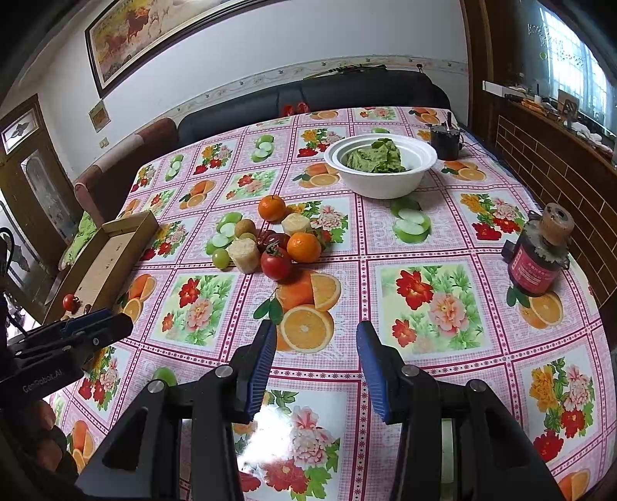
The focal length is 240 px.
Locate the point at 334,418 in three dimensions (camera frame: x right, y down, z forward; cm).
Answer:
(1.4, 11.0, 14.4)

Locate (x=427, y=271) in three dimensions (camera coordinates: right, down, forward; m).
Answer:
(0.111, 0.007, 0.215)

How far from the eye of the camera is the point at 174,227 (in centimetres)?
36.3

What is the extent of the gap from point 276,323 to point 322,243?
0.340 feet

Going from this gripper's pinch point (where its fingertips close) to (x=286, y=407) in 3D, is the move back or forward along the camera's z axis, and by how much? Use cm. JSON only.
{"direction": "forward", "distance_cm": 2.6}

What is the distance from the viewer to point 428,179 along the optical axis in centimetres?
31.5

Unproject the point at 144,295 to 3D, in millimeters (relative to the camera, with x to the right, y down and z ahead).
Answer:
(-237, 42, 267)

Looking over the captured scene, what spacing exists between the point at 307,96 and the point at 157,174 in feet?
3.537

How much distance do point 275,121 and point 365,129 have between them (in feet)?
0.703

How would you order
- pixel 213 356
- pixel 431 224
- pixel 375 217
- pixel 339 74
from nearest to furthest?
1. pixel 213 356
2. pixel 431 224
3. pixel 375 217
4. pixel 339 74

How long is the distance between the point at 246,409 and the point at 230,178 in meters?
0.451

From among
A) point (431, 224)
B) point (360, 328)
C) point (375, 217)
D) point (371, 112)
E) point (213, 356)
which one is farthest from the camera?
point (371, 112)

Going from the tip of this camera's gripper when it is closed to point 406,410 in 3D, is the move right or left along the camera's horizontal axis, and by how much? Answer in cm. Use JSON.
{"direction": "right", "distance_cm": 2.8}

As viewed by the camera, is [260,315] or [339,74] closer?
[260,315]

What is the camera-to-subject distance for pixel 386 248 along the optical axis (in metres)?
0.248

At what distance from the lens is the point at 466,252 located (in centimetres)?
21.9

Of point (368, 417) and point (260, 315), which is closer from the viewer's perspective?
point (368, 417)

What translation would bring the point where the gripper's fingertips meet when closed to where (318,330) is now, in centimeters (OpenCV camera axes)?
(0.2, 2.0, 7.0)

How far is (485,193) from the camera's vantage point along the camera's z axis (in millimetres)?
269

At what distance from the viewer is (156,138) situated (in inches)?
50.95

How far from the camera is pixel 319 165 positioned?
1.311ft

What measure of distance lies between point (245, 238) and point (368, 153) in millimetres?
202

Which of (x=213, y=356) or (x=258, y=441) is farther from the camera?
(x=213, y=356)

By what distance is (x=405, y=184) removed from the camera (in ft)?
0.840

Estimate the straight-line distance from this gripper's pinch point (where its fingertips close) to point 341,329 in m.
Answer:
0.072

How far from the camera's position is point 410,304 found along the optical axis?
7.80 inches

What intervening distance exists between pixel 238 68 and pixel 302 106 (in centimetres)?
71.0
